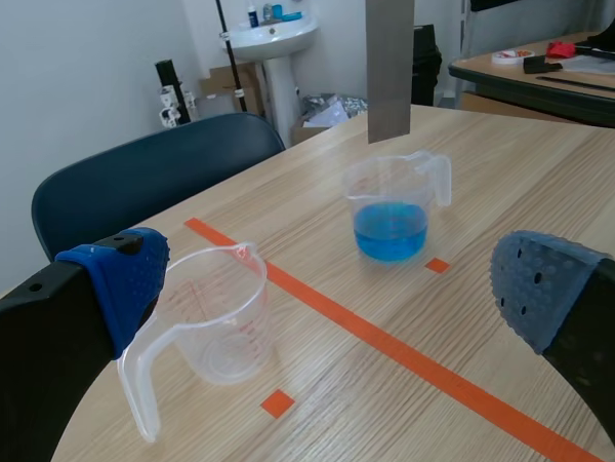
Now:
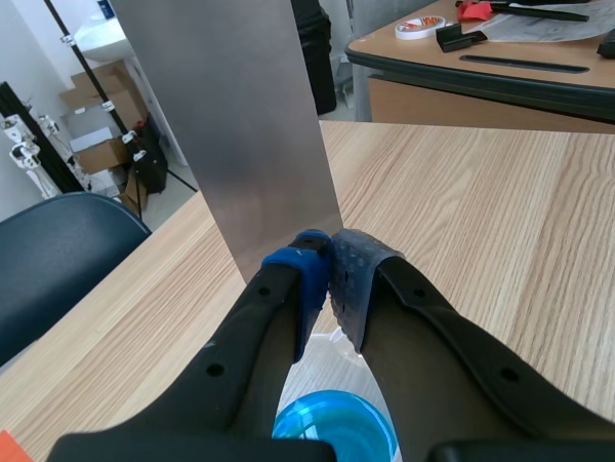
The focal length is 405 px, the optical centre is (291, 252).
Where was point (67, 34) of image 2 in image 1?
[225, 31]
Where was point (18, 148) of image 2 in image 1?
[167, 110]
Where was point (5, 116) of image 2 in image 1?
[163, 85]
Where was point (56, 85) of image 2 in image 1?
[198, 73]
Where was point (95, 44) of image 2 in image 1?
[241, 44]
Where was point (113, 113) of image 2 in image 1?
[241, 99]
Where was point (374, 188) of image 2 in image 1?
[446, 141]
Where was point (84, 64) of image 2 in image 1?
[231, 57]
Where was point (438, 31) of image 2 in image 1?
[525, 59]
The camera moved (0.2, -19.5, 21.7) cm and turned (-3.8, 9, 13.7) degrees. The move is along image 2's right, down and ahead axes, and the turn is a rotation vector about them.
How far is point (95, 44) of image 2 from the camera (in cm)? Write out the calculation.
Same point in image 1: (241, 44)
Lens distortion: small
With the camera's turn undone = (241, 44) rotated by (3.8, -9, -13.7) degrees = (116, 26)
Parallax in x = 116 - 95 = 21 px
Pixels from centre = 116 - 291 = -175 px
Depth = (focal length * move right - pixels from centre * move ahead) / parallax = (405 * 0.2 - (-175) * 21.7) / 21 = (81 - (-3797.5)) / 21 = 3878.5 / 21 = 184.7 cm
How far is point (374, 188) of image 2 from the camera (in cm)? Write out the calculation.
Same point in image 1: (446, 141)
Lens distortion: small
With the camera's turn undone = (446, 141) rotated by (3.8, -9, -13.7) degrees = (347, 91)
Parallax in y = 91 - 188 = -97 px
Pixels from centre = 91 - 252 = -161 px
Depth = (focal length * move down - pixels from centre * move ahead) / parallax = (405 * (-19.5) - (-161) * 21.7) / (-97) = (-7897.5 - (-3493.7)) / (-97) = -4403.8 / (-97) = 45.4 cm
